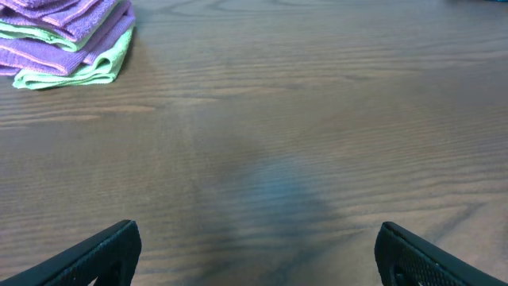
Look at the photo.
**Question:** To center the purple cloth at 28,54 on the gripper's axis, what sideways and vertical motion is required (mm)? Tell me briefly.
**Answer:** It's 260 millimetres left and 35 millimetres up.

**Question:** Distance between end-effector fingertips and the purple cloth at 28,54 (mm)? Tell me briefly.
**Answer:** The purple cloth at 28,54 is 353 millimetres away.

